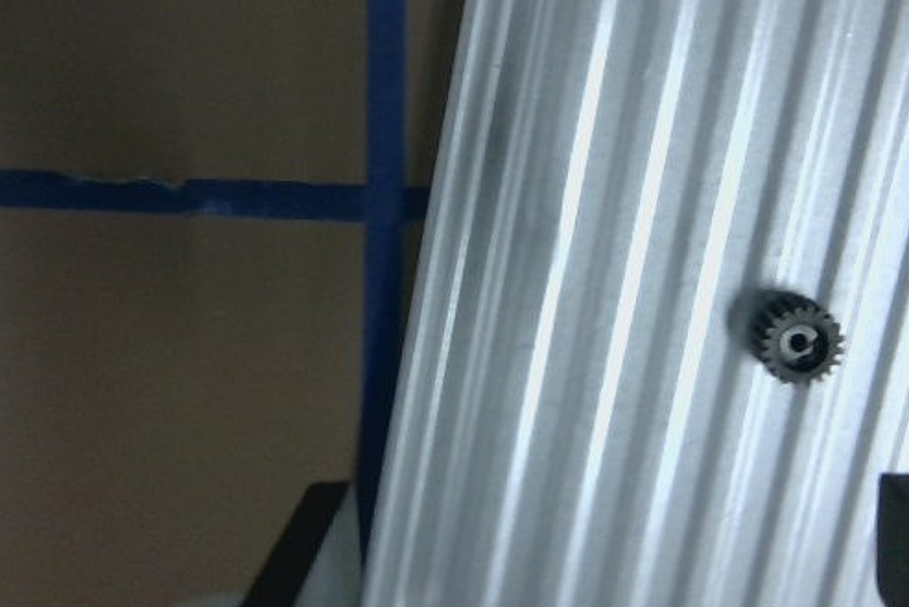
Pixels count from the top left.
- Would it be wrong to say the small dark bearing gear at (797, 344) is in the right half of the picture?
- no
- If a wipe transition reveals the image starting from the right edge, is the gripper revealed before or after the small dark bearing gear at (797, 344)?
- after
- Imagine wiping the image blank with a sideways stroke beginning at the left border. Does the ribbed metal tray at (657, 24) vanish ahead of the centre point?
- no
